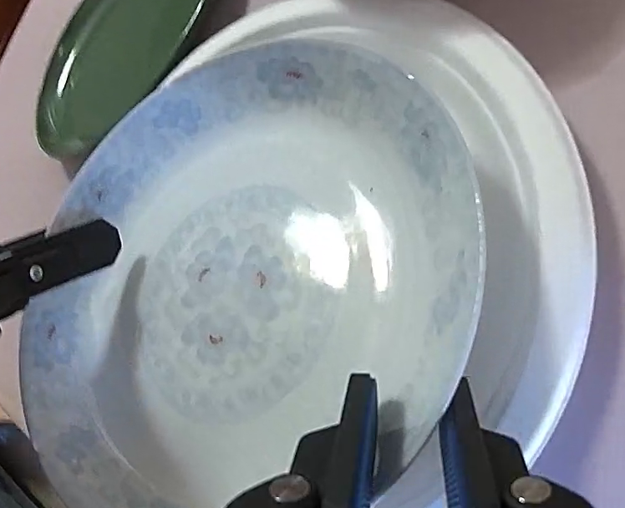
the white plate located at (555, 216) observed depth = 12cm
straight-line distance the white plate located at (555, 216) to the spot at (536, 108) = 3cm
sensor-to-spot at (364, 99) distance = 15cm
